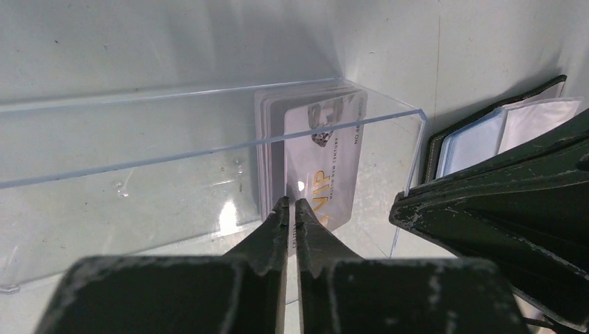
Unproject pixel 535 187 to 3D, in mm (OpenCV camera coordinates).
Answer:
(83, 7, 103)

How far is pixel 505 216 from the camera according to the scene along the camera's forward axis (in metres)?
0.118

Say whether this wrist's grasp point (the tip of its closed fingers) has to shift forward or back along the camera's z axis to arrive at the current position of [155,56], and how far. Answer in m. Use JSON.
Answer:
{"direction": "back", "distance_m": 0.021}

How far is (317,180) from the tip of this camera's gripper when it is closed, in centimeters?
1.8

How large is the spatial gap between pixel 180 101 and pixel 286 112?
52 mm

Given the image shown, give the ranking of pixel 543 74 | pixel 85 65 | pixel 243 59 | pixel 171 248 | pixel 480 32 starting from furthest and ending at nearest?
pixel 543 74 → pixel 480 32 → pixel 171 248 → pixel 243 59 → pixel 85 65

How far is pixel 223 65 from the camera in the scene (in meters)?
0.142

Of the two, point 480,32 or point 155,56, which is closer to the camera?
point 155,56

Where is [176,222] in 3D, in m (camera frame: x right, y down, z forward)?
(-0.070, 0.032, 0.172)

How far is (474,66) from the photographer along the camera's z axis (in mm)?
213

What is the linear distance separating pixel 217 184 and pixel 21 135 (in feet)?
0.285

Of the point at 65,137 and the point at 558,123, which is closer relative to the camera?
the point at 65,137

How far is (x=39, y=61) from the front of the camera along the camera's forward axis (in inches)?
4.47

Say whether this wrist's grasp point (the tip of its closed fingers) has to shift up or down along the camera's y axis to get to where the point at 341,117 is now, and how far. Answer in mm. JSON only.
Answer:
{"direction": "up", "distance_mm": 43}

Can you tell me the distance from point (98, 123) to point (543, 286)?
0.198m

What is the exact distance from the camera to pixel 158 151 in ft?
0.486

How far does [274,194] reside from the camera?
0.150 meters

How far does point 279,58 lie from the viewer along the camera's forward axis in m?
0.152

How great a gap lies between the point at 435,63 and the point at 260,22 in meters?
0.123

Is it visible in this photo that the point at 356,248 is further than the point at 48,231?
Yes

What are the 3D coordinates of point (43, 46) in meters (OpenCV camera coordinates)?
(-0.096, -0.046, 0.112)

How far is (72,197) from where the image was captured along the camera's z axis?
142 mm

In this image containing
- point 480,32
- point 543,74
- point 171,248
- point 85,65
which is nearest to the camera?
point 85,65

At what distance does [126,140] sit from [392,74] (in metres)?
0.154

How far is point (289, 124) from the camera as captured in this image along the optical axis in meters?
0.135

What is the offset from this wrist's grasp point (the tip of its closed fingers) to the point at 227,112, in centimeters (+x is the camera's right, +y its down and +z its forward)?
(-3.4, -4.7, 0.5)

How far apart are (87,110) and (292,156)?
9.1 centimetres
